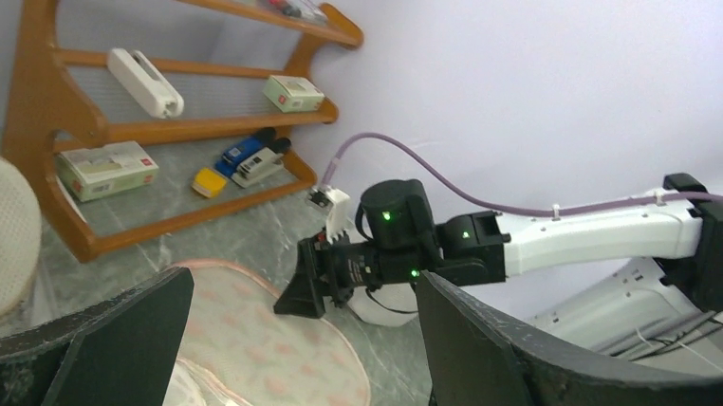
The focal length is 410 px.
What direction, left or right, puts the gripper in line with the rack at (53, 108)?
That's left.
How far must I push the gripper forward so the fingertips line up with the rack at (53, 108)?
0.276 meters.
